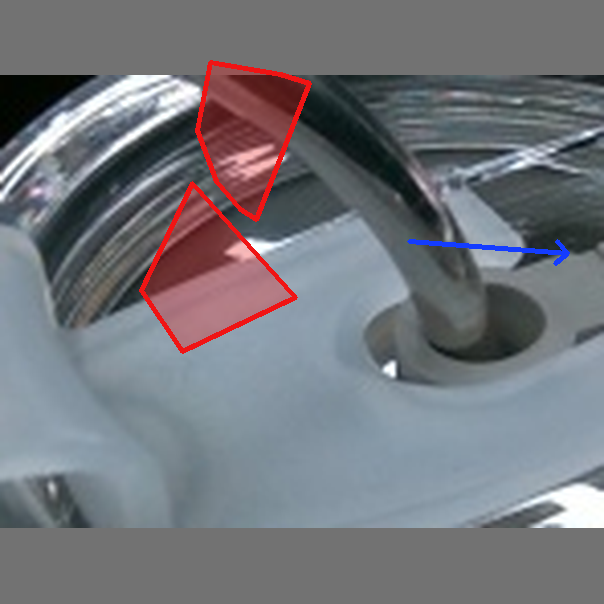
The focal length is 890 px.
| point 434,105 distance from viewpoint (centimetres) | 13.6 |
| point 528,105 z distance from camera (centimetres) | 13.3 |
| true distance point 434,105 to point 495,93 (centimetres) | 0.9 |
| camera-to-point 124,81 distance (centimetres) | 11.4 |
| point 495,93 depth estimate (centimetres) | 13.4 |
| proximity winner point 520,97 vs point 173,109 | point 173,109 |
